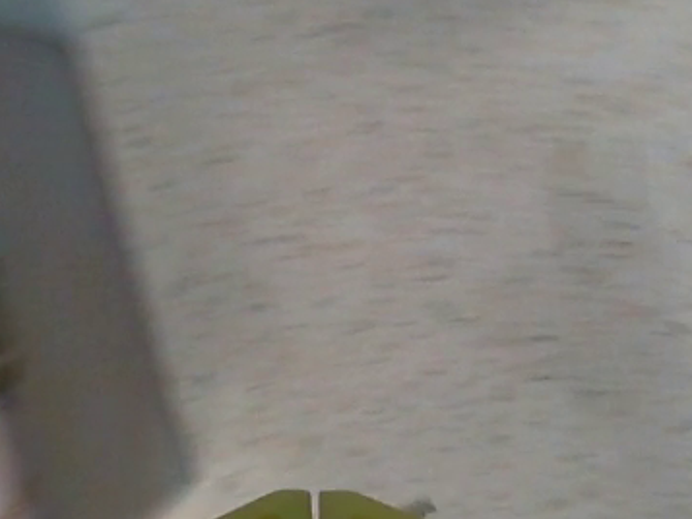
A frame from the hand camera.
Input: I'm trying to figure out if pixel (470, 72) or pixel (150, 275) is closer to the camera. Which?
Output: pixel (470, 72)
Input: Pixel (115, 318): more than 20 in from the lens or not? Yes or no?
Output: no
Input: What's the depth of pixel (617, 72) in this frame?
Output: roughly 8.4 in
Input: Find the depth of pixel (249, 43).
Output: roughly 9.6 in
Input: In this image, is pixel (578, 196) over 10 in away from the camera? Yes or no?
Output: no
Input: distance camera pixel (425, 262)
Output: roughly 9.2 in
